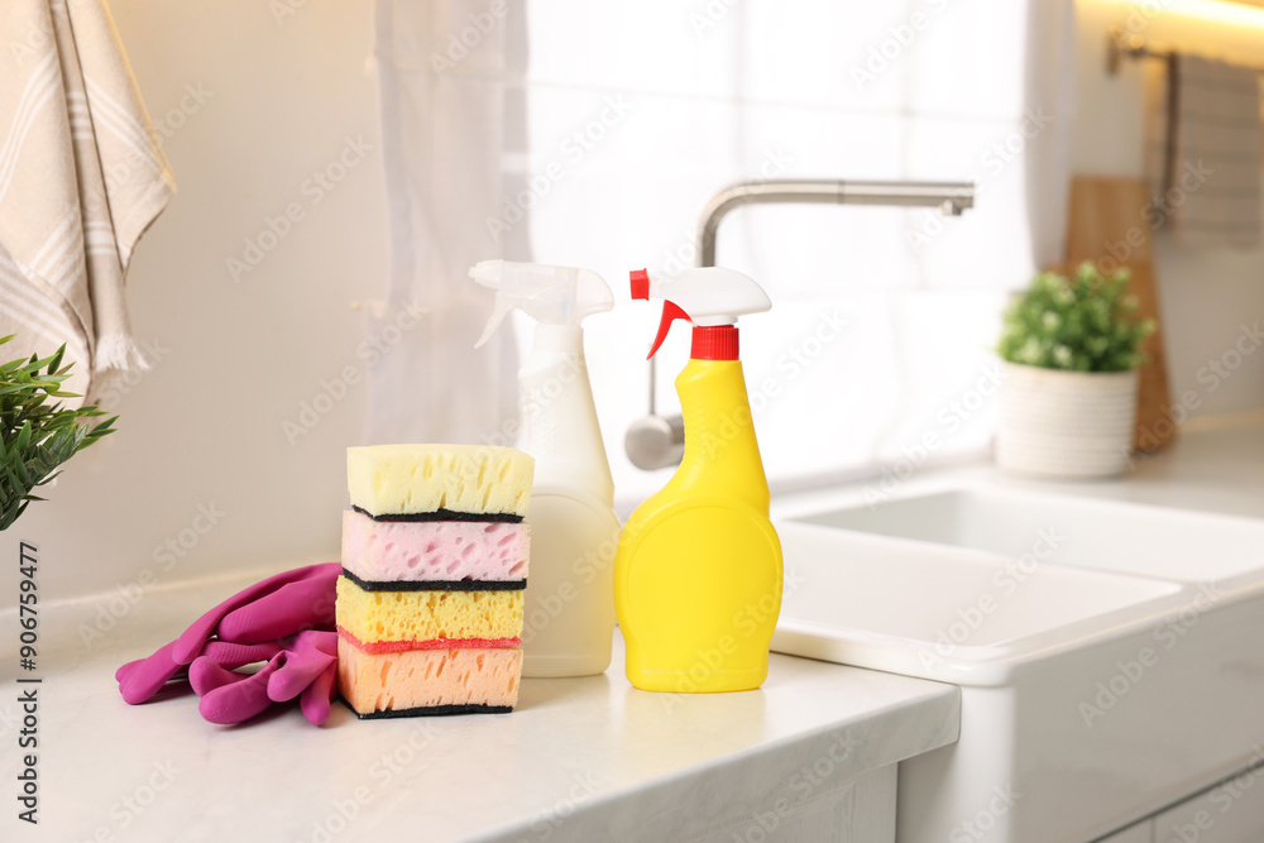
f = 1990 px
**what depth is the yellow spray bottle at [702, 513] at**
119.1 centimeters

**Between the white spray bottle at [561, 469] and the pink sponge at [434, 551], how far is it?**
12.1 centimeters

